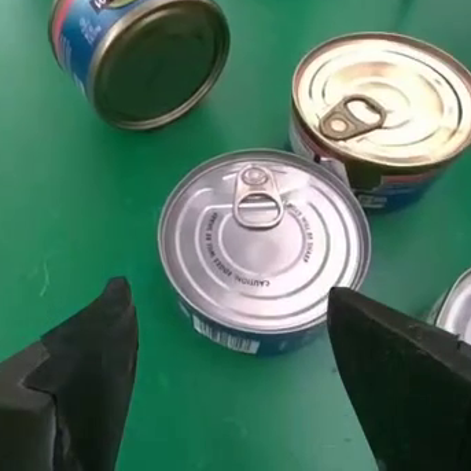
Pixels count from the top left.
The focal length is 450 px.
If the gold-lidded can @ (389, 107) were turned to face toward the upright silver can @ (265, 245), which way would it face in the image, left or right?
left
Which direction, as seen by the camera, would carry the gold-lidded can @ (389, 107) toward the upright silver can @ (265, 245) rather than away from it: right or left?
left
